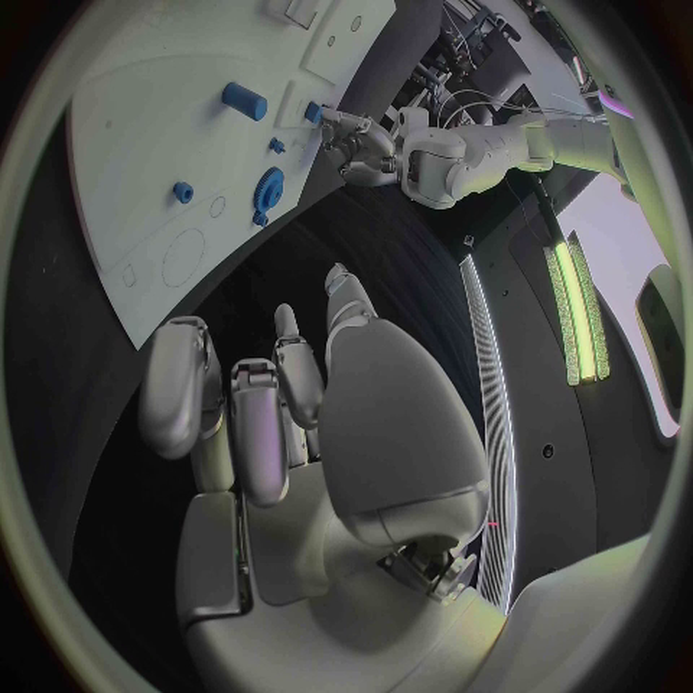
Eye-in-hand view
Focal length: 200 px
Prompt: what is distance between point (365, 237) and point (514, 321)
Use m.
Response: about 1.47 m

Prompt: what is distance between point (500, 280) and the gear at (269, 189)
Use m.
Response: about 2.43 m

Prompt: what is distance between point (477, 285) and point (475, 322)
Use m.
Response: about 0.55 m

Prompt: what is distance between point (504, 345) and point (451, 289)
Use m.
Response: about 0.73 m

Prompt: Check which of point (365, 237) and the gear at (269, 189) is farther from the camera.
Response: point (365, 237)

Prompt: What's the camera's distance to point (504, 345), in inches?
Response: about 53 in

